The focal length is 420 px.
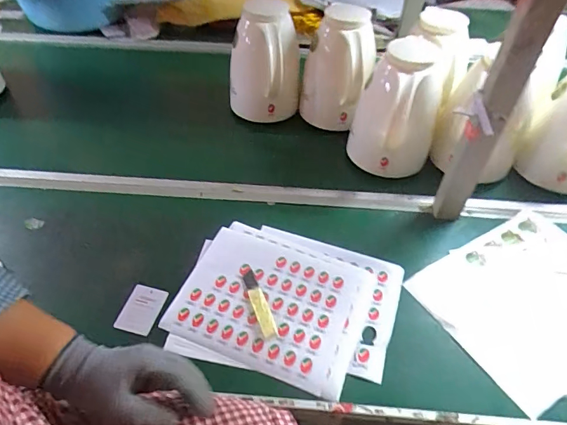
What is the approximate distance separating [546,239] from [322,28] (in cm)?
49.4

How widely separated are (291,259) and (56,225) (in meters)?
0.36

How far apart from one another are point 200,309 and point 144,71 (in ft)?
2.00

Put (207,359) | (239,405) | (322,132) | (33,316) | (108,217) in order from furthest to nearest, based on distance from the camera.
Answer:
1. (322,132)
2. (108,217)
3. (207,359)
4. (239,405)
5. (33,316)

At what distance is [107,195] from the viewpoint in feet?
2.20

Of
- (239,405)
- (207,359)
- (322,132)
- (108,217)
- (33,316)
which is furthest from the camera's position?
(322,132)

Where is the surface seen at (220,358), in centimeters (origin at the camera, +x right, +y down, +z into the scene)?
(-7.9, 18.2, 52.2)

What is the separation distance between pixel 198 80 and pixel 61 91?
557 millimetres

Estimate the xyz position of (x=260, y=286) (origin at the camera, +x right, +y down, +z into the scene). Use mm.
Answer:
(-33, 103, 580)

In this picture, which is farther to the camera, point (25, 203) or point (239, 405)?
point (25, 203)

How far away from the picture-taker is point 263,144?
2.718 ft

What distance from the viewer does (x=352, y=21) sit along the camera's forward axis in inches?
25.37

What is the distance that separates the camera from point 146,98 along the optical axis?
0.96 meters

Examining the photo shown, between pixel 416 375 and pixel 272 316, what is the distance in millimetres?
191

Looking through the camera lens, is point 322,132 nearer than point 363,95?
No

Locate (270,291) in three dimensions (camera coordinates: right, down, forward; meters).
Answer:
(-0.018, 0.110, 0.581)

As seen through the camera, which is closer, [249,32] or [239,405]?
[239,405]

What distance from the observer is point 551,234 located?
0.68 m

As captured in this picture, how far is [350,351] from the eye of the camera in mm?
533

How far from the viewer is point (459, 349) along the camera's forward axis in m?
0.55

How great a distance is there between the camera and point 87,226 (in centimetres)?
63.3

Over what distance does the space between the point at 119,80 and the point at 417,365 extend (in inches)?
35.35

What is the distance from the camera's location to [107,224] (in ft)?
2.08
